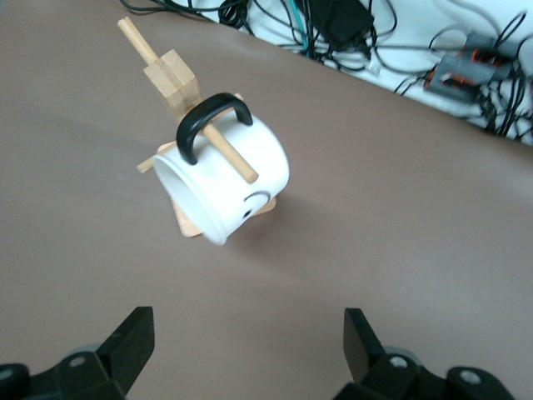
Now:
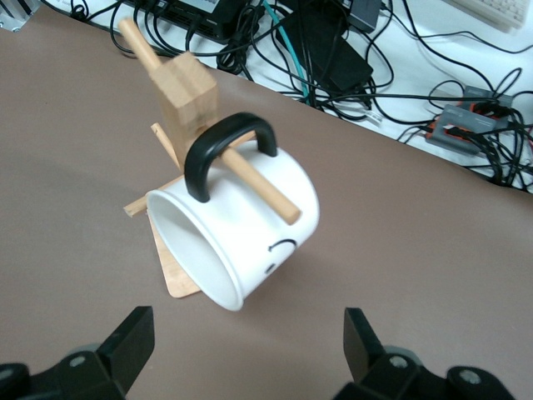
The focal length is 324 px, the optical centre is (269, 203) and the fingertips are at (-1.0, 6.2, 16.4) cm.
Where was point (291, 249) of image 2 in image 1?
[264, 198]
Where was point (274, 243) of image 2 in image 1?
[248, 195]
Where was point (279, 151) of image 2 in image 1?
[254, 120]
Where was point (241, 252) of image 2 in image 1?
[220, 203]
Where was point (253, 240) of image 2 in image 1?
[229, 193]
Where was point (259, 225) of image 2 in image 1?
[233, 182]
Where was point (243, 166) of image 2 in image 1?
[218, 139]
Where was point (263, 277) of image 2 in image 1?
[241, 221]
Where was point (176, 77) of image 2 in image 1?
[164, 72]
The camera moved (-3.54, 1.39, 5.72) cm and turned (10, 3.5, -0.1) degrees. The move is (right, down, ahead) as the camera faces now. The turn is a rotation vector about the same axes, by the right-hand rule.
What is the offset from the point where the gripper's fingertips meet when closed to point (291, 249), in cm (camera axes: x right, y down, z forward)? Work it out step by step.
Same point in image 1: (264, 198)
Lens distortion: small
Corrected for the turn = (264, 198) rotated by (-10, -3.5, 0.1) degrees = (244, 255)
Disparity in x = 244 - 291 = -47 px
Pixels from centre = 244 - 269 = -25 px
Depth = (focal length · move right - pixels from centre · move ahead) / disparity = (324 · (-3.54) - (-25) · 5.72) / (-47) = (-1146.96 - (-143)) / (-47) = -1003.96 / (-47) = 21.4 cm
Right of the camera = (x - centre x) · depth / focal length = (291 - 269) · 21.4 / 324 = 1.5 cm
Down from the camera = (y - centre y) · depth / focal length = (249 - 203) · 21.4 / 324 = 3.0 cm
From the fingertips = (right, down, depth) - fingertips = (1.5, 3.0, 21.4) - (-1.0, 6.2, 16.4) = (2.5, -3.2, 5.0) cm
Between the fingers? no
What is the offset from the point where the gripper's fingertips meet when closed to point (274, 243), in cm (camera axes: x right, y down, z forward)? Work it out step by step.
Same point in image 1: (248, 195)
Lens distortion: small
Corrected for the turn = (248, 195) rotated by (-10, -3.5, 0.1) degrees = (228, 252)
Disparity in x = 228 - 274 = -46 px
Pixels from centre = 228 - 269 = -41 px
Depth = (focal length · move right - pixels from centre · move ahead) / disparity = (324 · (-3.54) - (-41) · 5.72) / (-46) = (-1146.96 - (-234.52)) / (-46) = -912.44 / (-46) = 19.8 cm
Right of the camera = (x - centre x) · depth / focal length = (274 - 269) · 19.8 / 324 = 0.3 cm
Down from the camera = (y - centre y) · depth / focal length = (243 - 203) · 19.8 / 324 = 2.4 cm
From the fingertips = (right, down, depth) - fingertips = (0.3, 2.4, 19.8) - (-1.0, 6.2, 16.4) = (1.3, -3.8, 3.4) cm
Between the fingers? no
